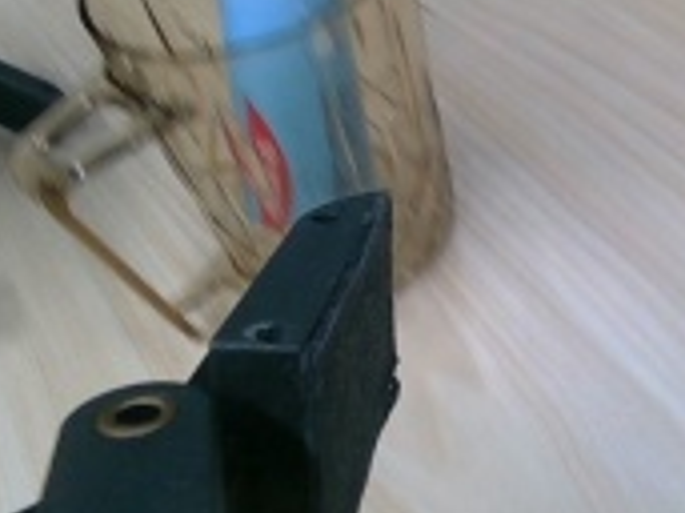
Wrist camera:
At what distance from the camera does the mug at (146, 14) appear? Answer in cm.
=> 23.4 cm from the camera.
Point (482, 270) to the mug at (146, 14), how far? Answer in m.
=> The distance is about 0.117 m.
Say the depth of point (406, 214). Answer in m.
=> 0.250 m or so.
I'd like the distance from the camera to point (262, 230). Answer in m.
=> Looks like 0.239 m.
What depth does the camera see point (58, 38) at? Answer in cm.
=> Looks like 39.0 cm.
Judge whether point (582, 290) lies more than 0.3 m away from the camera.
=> no
